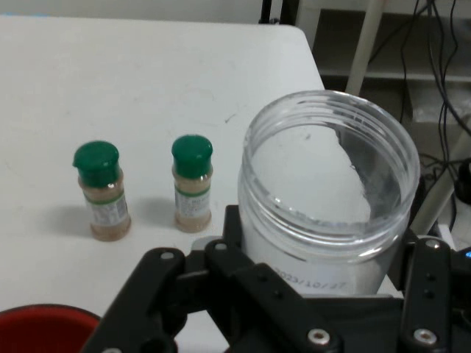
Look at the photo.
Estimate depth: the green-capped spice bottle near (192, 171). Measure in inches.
~15.1 inches.
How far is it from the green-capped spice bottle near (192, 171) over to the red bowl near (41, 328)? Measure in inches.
~6.5 inches.
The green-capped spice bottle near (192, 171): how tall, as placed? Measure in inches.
~4.0 inches.
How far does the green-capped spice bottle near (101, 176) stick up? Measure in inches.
~4.0 inches.
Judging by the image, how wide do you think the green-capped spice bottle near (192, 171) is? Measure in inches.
~1.3 inches.
